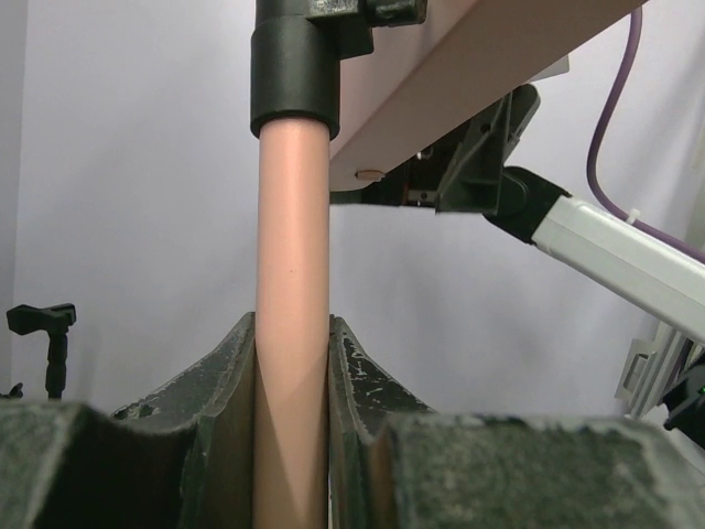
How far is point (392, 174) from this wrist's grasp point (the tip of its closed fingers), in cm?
28.7

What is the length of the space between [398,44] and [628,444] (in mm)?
166

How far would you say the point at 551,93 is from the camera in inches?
28.00

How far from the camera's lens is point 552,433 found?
3.4 cm

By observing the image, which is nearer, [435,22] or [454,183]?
[435,22]

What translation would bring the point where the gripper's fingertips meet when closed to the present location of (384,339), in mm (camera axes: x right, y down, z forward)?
(67, 100, 607)

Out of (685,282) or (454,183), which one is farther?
(685,282)

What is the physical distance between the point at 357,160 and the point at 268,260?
149 mm

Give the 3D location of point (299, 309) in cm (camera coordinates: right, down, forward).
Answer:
(-1.3, 1.1, 11.5)

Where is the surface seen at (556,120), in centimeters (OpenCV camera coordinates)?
(29.9, -21.1, 72.0)

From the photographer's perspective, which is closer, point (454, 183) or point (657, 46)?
point (454, 183)

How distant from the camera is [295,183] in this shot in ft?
0.397

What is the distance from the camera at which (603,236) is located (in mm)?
426

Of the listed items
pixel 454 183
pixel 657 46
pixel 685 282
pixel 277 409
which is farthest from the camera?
pixel 657 46

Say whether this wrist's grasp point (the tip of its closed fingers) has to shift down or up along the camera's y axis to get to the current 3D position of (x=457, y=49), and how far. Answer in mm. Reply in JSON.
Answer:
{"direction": "up", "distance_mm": 85}

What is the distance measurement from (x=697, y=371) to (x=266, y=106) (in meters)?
0.466

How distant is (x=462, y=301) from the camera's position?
0.746m

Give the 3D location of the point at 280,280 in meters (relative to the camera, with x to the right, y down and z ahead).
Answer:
(-0.018, 0.004, 0.116)

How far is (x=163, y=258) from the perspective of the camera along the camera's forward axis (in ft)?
2.339

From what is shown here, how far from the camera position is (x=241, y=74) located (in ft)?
2.168

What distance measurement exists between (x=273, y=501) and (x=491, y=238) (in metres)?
0.665

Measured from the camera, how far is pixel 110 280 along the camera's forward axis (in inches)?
28.27

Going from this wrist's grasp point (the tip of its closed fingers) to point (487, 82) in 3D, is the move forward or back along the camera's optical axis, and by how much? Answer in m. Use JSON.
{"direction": "forward", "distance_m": 0.019}

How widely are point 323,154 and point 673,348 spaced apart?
782 millimetres

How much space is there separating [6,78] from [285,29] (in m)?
0.692

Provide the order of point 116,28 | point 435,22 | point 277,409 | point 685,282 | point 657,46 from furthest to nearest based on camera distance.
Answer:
point 657,46
point 116,28
point 685,282
point 435,22
point 277,409

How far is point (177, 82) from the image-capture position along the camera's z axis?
65.8 centimetres
